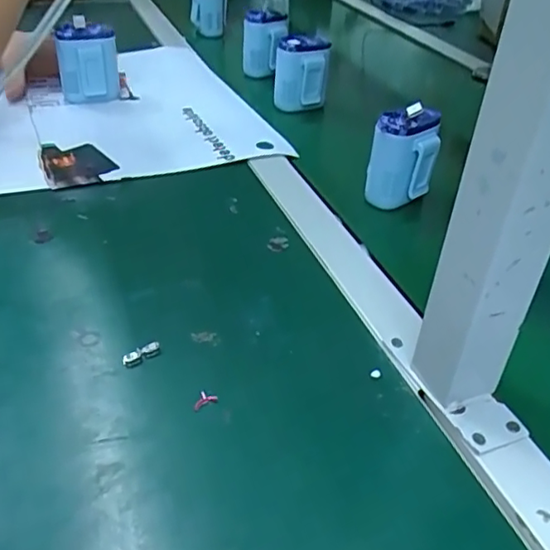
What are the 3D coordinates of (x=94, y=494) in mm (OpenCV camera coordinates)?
(-92, 111, 298)

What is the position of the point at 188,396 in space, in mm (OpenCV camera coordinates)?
(-52, 73, 354)

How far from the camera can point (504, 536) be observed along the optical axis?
0.955 feet

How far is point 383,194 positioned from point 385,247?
0.050 m

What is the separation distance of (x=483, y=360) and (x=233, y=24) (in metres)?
0.867

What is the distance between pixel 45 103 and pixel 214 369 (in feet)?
1.617

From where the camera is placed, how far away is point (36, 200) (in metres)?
0.535

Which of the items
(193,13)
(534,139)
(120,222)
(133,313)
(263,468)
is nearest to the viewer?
(534,139)

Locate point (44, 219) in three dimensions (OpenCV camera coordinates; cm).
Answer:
(-20.0, -4.8, 50.7)

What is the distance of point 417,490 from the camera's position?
309mm

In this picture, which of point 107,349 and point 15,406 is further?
point 107,349

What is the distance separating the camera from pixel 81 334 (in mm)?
395

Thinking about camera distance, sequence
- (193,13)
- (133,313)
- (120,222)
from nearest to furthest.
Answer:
1. (133,313)
2. (120,222)
3. (193,13)

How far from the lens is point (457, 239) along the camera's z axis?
0.306 m

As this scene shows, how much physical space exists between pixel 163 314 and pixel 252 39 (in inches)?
20.32

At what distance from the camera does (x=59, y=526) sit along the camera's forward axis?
0.935 ft

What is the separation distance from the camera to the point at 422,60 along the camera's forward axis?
114.6cm

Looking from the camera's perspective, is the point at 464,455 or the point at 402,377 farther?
the point at 402,377

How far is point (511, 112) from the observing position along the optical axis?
256mm

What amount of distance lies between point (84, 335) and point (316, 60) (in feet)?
1.482

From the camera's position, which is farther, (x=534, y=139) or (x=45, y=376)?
(x=45, y=376)

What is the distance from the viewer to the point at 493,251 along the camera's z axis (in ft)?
0.931

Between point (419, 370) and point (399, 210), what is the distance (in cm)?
22.0
